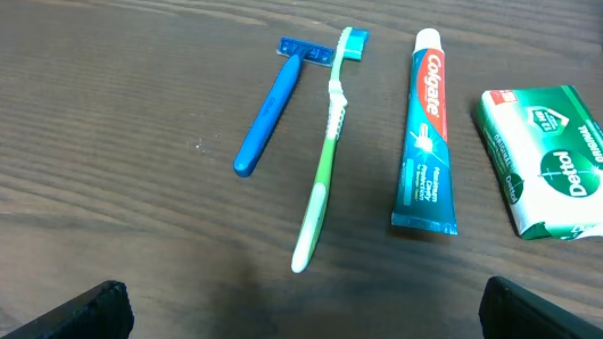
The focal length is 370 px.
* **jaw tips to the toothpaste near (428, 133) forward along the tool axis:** 13 cm
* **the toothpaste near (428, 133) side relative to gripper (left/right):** Right
